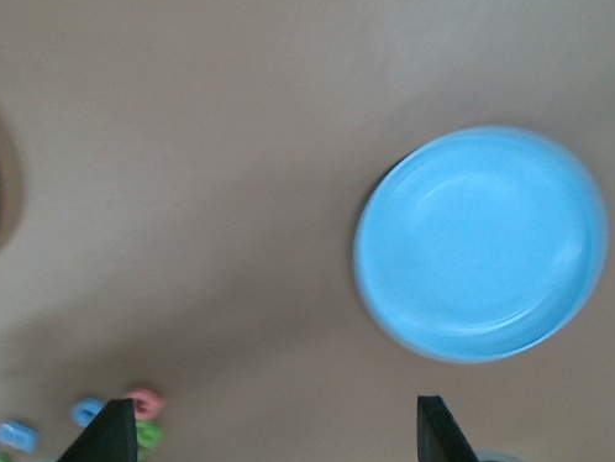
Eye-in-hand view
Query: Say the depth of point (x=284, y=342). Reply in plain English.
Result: Roughly 0.453 m from the viewpoint.
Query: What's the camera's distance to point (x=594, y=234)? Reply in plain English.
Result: Approximately 0.384 m.
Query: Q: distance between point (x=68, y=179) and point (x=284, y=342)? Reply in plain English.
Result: About 0.249 m.
